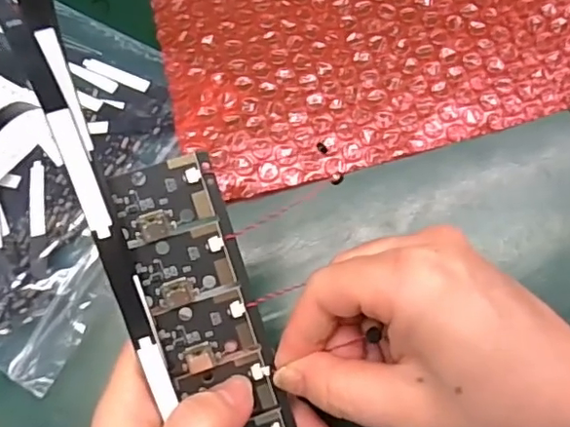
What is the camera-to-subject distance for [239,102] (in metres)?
0.26

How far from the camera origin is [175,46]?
10.75 inches

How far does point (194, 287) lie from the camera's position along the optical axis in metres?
0.17

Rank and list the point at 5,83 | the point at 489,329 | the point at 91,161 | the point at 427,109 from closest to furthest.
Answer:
1. the point at 489,329
2. the point at 91,161
3. the point at 427,109
4. the point at 5,83

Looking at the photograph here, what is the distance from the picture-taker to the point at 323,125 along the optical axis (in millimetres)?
258

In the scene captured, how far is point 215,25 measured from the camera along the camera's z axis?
27.5 centimetres

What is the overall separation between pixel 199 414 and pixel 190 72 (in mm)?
165

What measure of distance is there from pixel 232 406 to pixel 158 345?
1.15 inches

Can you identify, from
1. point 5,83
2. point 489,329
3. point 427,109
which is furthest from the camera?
point 5,83

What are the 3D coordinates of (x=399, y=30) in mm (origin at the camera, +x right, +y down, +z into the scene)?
(59, -94, 267)

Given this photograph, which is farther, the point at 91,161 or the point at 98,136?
the point at 98,136

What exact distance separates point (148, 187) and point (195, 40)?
133 mm

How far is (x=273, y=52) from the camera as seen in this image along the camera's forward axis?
268 mm

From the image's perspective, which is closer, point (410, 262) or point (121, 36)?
point (410, 262)

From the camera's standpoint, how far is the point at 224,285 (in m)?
0.18

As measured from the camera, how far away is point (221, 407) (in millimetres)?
168

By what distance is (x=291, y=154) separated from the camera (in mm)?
255

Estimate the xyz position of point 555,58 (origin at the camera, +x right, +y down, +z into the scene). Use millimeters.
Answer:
(136, -78, 256)

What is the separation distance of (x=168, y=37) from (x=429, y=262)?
0.631ft

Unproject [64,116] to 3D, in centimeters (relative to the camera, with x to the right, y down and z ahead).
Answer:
(-6.1, -2.7, 15.6)

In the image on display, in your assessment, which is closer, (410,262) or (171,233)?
(410,262)

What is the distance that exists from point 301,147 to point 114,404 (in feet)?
0.44

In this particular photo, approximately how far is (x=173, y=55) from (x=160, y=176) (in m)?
0.13
